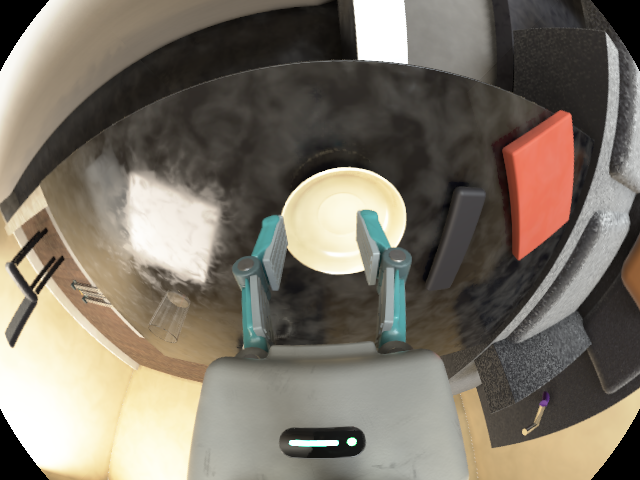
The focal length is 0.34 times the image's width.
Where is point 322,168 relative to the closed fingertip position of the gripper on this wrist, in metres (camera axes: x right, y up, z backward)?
(0.002, 0.073, -0.079)

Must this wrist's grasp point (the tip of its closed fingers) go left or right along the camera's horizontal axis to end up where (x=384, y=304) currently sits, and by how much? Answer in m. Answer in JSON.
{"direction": "right", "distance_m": 0.025}

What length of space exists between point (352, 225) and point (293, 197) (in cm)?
8.5

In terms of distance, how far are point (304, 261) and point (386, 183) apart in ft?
0.404

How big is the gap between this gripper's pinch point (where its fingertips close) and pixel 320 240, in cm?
12.1

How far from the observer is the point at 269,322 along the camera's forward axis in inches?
3.66

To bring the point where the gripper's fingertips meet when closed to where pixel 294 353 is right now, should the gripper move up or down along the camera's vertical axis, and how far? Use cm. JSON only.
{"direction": "down", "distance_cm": 3.4}

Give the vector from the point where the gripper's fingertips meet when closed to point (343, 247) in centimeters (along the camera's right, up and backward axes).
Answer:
(2.8, -0.9, -12.7)

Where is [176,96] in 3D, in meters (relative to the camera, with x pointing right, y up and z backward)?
(-0.148, 0.148, -0.156)

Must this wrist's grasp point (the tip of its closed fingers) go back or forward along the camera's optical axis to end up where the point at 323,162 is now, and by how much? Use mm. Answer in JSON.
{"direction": "forward", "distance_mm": 75}

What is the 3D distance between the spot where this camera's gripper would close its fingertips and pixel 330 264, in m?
0.127

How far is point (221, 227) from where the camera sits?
25.7 centimetres

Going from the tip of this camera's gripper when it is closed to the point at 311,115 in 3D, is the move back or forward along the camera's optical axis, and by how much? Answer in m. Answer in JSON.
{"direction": "forward", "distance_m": 0.046}

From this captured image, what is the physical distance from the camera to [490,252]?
0.958 feet

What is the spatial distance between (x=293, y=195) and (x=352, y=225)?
8.6 centimetres

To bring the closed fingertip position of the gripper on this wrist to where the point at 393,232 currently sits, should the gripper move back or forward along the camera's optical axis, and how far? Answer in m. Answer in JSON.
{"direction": "forward", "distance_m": 0.097}

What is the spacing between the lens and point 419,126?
7.30 inches

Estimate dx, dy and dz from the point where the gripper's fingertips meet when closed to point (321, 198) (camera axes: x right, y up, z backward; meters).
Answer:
(0.001, 0.043, -0.090)

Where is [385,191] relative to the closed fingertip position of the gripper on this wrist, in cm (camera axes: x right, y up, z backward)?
(6.5, 4.8, -7.3)

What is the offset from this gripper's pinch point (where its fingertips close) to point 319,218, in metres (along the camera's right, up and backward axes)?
(-0.001, 0.024, -0.108)
